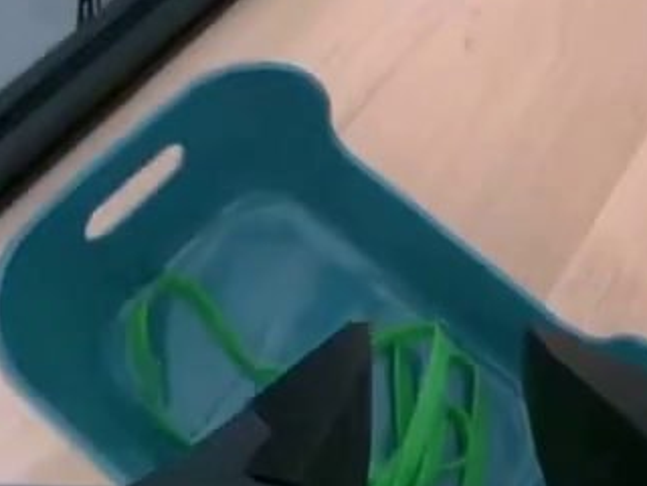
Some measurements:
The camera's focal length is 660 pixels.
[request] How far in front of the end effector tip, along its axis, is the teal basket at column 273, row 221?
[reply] 10.5cm ahead.
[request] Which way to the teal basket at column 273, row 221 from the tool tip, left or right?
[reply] Confirmed: left.
